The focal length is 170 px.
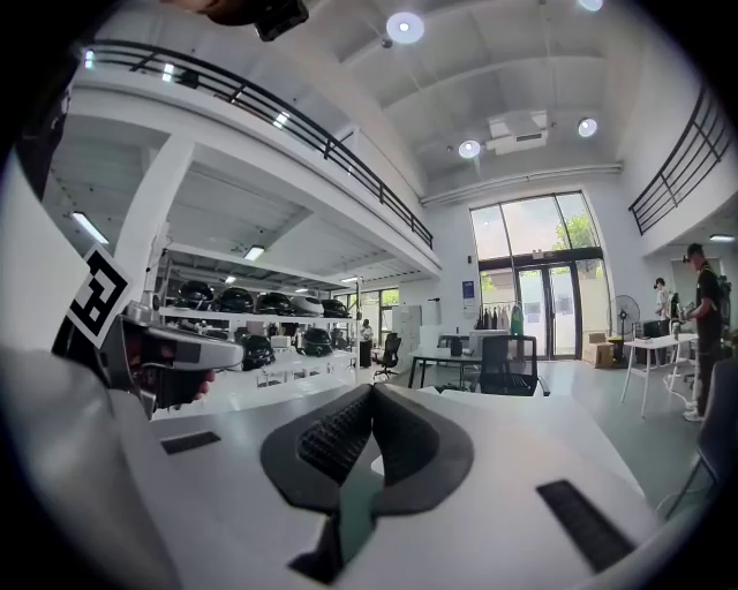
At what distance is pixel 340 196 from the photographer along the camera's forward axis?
2054 mm

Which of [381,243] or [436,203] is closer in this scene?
[381,243]

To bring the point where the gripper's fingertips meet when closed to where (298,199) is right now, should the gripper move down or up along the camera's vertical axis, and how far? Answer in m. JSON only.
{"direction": "up", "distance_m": 1.151}

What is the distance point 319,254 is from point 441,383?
399.7 cm

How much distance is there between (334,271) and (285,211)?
2.726 metres

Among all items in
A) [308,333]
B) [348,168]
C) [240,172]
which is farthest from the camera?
[348,168]

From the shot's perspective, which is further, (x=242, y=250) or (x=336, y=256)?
(x=336, y=256)

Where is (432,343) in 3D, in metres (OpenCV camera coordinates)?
(1.746, 1.389, 4.851)

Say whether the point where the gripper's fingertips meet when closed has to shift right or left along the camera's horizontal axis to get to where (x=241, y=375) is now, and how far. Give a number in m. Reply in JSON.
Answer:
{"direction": "left", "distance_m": 1.023}

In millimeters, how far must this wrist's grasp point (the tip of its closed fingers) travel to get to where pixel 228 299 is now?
1767

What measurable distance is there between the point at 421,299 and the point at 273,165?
514.3cm

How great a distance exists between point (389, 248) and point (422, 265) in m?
1.308

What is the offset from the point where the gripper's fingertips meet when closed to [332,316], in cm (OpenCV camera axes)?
(-49.7, 20.2, 206.1)

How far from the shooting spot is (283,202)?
85.56 inches

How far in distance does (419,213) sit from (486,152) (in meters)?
2.874

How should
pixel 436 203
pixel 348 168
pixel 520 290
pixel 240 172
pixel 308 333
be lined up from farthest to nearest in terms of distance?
pixel 436 203, pixel 520 290, pixel 348 168, pixel 308 333, pixel 240 172

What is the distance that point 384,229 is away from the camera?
2828 mm

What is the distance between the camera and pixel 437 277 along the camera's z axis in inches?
205.93

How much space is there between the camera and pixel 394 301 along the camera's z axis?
6609 millimetres

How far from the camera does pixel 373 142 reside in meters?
3.468

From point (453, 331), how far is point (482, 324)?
0.858 meters

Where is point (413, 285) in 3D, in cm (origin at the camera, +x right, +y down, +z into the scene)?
(136.9, -36.8, 581.3)

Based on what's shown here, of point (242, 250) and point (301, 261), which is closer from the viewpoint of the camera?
point (242, 250)

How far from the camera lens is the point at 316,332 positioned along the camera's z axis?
2.124 meters

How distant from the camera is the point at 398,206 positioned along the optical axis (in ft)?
12.656

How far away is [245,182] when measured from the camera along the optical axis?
1679mm

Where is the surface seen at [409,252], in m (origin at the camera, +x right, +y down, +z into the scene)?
(0.779, -0.907, 3.577)
